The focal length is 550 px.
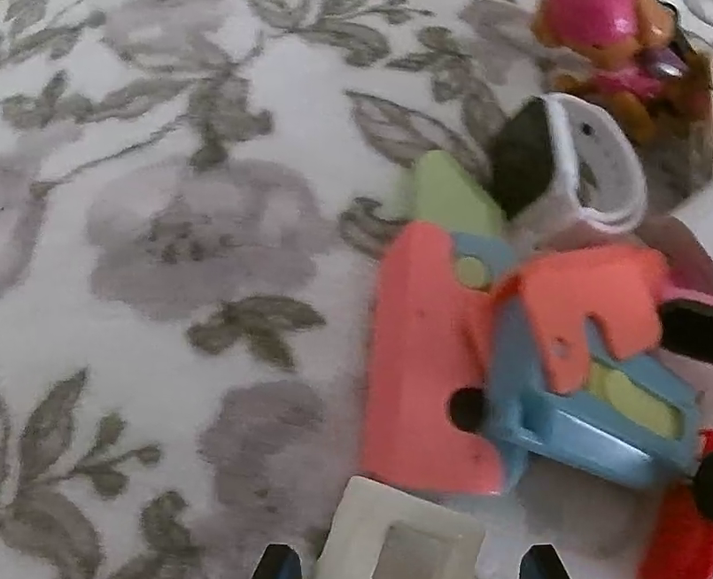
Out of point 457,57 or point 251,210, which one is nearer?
point 251,210

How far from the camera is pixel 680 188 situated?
0.185 meters

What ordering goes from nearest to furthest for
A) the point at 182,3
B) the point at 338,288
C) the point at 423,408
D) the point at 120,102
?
the point at 423,408, the point at 338,288, the point at 120,102, the point at 182,3

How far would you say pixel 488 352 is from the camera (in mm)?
124

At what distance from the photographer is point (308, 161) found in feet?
0.560

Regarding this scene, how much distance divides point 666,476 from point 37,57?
27.3 centimetres

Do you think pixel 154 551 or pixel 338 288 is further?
pixel 338 288

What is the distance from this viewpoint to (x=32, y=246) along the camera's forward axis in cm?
15.3

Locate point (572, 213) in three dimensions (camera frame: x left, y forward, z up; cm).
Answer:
(-5.8, 14.2, 2.3)

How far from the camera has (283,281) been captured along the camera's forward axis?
15.3 centimetres

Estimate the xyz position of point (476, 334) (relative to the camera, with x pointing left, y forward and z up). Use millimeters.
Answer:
(-28, 128, -10)

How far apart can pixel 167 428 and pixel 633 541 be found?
0.136 metres

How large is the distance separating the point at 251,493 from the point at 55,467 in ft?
0.188

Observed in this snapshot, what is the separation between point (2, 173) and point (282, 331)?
12.4cm

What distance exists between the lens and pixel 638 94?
0.174 m

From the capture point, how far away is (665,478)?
0.122 metres

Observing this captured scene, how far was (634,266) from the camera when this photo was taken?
13.3cm

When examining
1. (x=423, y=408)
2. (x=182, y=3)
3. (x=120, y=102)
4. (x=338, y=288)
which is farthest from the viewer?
(x=182, y=3)

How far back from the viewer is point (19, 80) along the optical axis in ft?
0.601

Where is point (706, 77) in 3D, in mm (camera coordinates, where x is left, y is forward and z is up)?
(-120, 157, 85)

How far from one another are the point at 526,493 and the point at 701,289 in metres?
0.082

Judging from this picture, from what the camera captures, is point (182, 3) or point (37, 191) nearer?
point (37, 191)

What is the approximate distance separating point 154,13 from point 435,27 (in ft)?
0.376
